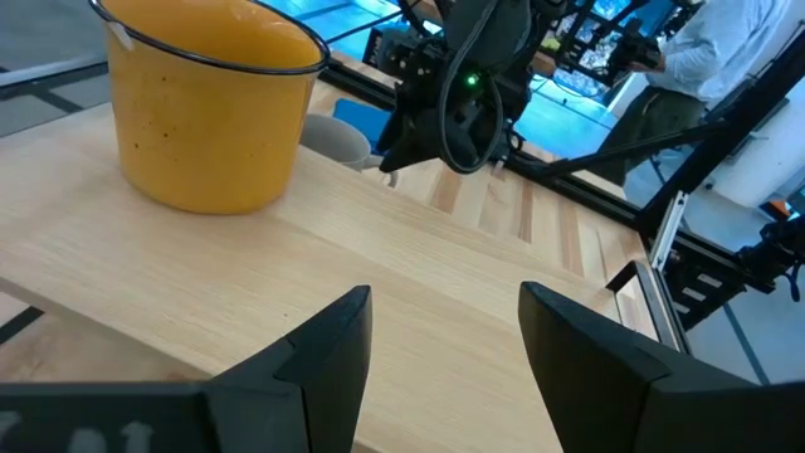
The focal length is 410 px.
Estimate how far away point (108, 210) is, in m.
0.223
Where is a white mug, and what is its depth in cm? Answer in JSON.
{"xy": [333, 139], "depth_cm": 51.1}
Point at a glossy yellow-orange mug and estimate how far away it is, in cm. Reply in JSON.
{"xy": [216, 62], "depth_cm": 17.8}
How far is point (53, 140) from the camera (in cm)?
24.4
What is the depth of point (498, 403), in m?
0.222
